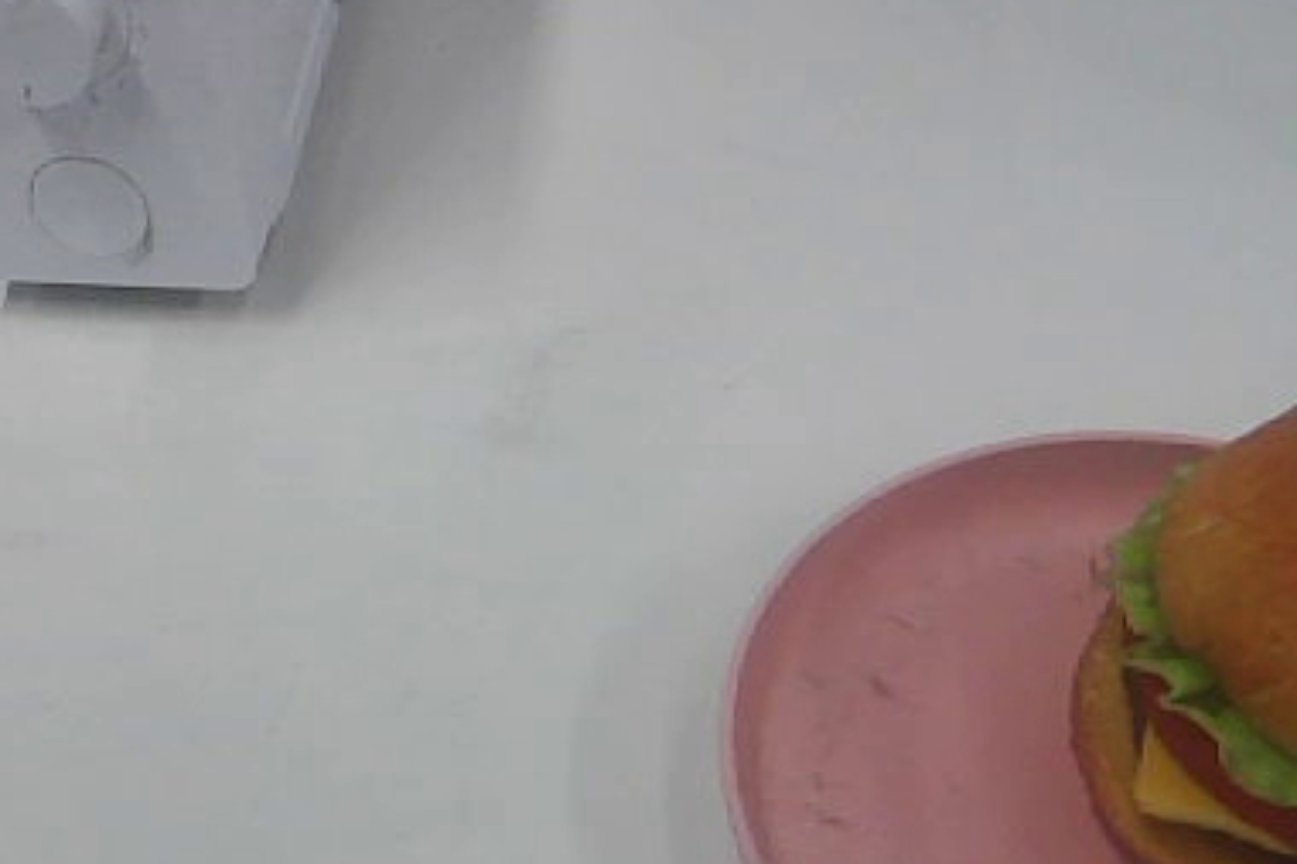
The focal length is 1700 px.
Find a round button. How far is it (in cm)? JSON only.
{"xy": [87, 203], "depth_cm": 48.3}
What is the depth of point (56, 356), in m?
0.523
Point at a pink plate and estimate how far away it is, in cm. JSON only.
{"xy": [913, 817], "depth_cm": 40.5}
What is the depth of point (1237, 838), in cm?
36.2
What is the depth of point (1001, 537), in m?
0.452
